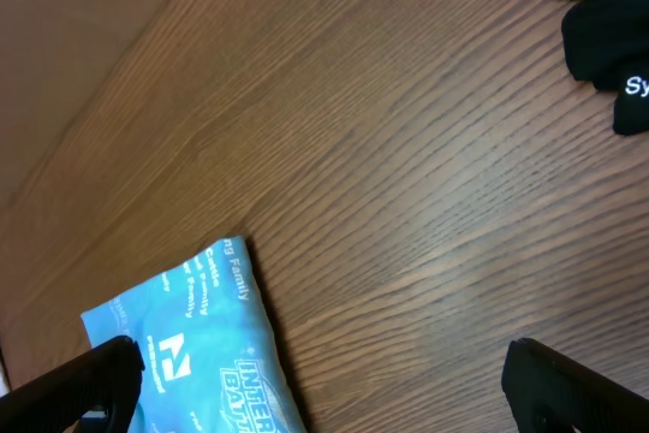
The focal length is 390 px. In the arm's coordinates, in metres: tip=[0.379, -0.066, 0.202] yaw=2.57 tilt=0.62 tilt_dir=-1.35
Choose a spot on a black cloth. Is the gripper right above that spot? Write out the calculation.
Black cloth: at (636, 47)
Going straight down, the gripper lands at: (456, 261)
Gap right in the picture ≈ 0.096 m
Gap up in the picture ≈ 0.124 m
Picture right, in the arm's axes = (cos(yaw), sin(yaw)) = (cos(2.57), sin(2.57)) = (-0.841, 0.541)
Picture up, in the arm's axes = (-sin(yaw), cos(yaw)) = (-0.541, -0.841)
Move = gap right × picture right + gap up × picture up = 0.096 × (-0.841, 0.541) + 0.124 × (-0.541, -0.841) = (-0.148, -0.052) m
Goal = tip + move = (0.379, -0.066) + (-0.148, -0.052) = (0.231, -0.118) m
Distance to move = √((-0.148)² + (-0.052)²) = 0.157 m
Lined up (within 0.02 m)? 0.157 ≥ 0.02, so no
